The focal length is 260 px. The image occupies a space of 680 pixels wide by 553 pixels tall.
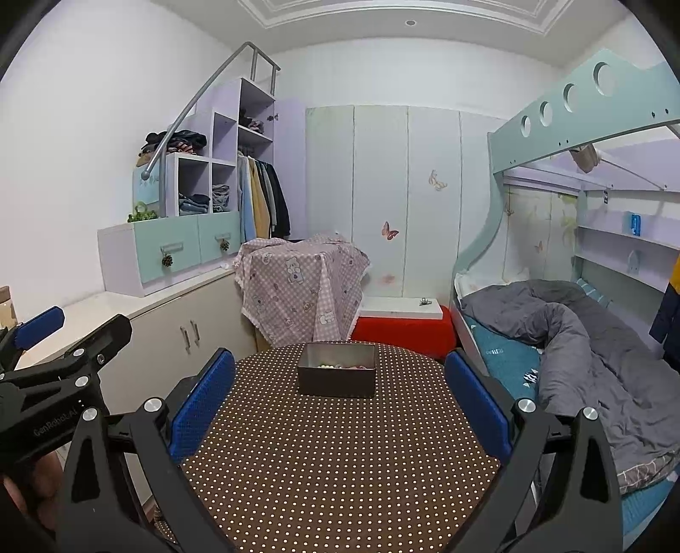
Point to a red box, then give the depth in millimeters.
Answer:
[404, 328], 1643 millimeters

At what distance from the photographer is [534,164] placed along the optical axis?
1153 mm

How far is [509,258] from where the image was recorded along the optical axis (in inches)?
66.88

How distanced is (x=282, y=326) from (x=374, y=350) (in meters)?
0.917

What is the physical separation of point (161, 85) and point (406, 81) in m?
1.714

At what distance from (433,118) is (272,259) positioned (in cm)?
152.0

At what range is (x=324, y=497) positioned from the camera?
248mm

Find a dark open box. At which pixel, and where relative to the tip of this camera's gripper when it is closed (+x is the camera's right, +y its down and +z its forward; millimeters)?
(336,370), offset (-4, 128, 316)

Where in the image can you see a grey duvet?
(573, 335)

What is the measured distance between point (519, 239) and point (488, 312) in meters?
0.777

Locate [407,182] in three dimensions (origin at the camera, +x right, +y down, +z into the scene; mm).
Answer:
(495, -680, 1755)

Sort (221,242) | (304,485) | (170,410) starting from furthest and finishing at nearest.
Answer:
(221,242)
(304,485)
(170,410)

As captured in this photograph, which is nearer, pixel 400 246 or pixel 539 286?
pixel 539 286

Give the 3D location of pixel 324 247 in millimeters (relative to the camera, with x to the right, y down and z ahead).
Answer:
(-83, -168, 1475)

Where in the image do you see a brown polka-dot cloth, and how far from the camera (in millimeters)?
(335,460), 314 millimeters

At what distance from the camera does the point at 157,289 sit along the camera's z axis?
0.894 meters

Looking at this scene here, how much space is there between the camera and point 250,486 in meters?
0.255

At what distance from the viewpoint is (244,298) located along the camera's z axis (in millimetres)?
1327

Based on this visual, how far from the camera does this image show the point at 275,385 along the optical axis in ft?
1.623

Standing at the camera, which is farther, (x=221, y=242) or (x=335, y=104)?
(x=335, y=104)

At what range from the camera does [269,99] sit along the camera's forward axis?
64.28 inches
